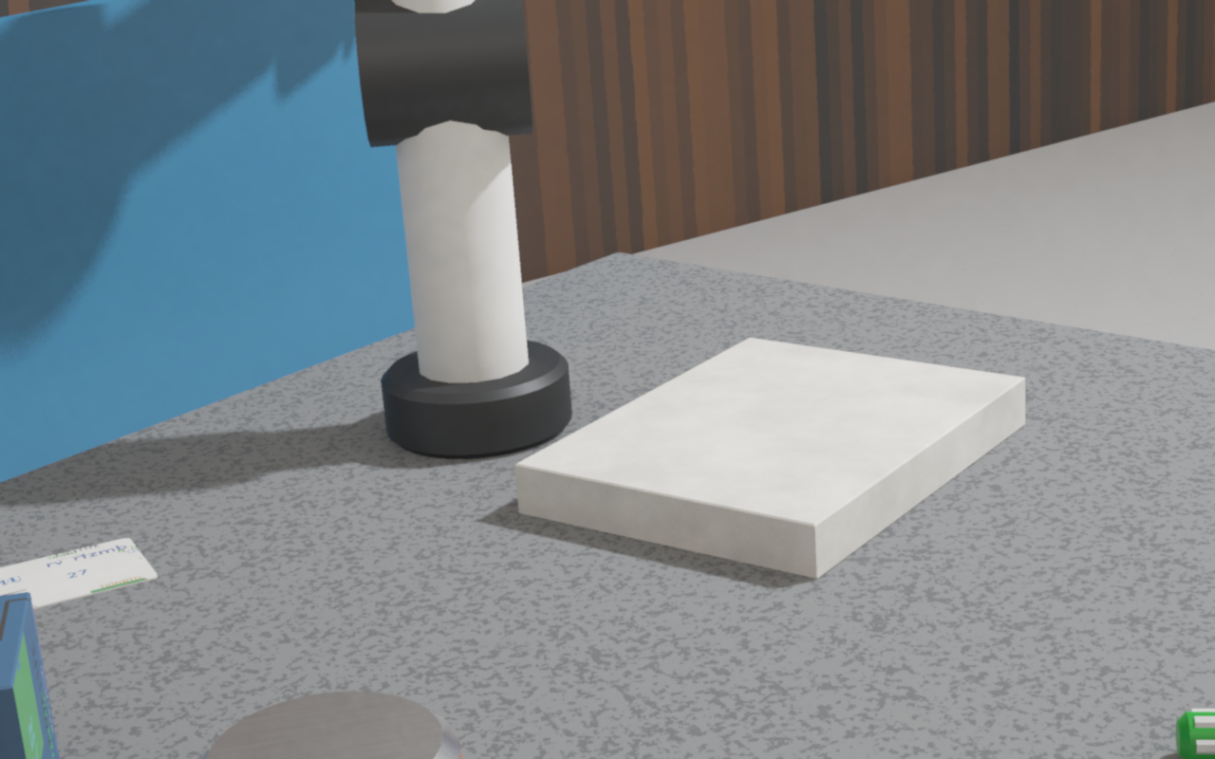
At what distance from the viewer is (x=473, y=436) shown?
1015 millimetres

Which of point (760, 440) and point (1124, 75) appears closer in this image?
point (760, 440)

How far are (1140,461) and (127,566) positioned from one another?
0.471m

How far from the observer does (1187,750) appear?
0.688 m

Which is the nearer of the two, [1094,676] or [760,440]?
[1094,676]

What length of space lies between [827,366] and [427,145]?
0.232 m

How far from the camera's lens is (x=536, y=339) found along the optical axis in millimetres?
1203

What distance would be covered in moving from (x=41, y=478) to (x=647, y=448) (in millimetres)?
322

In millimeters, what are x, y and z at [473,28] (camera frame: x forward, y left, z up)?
(969, 64, 167)

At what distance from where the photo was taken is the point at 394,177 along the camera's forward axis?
4.453 feet

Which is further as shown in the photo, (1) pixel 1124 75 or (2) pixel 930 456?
(1) pixel 1124 75

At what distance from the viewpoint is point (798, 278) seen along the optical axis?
3807 mm

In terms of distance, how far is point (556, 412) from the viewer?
1036 mm

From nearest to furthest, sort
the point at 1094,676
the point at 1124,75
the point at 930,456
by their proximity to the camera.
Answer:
the point at 1094,676, the point at 930,456, the point at 1124,75

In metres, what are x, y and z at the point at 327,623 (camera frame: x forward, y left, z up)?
(0.852, 0.117, -0.102)

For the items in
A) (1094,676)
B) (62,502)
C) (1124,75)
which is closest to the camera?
(1094,676)

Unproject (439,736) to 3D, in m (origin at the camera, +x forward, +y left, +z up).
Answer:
(0.500, 0.041, -0.088)

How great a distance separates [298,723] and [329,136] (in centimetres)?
83.9

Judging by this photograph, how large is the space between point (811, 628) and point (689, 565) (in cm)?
8.2

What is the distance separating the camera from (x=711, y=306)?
1.240 m

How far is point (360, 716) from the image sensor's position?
0.513 m

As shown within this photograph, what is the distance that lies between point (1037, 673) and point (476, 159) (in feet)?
1.268

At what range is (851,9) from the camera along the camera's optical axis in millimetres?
4241
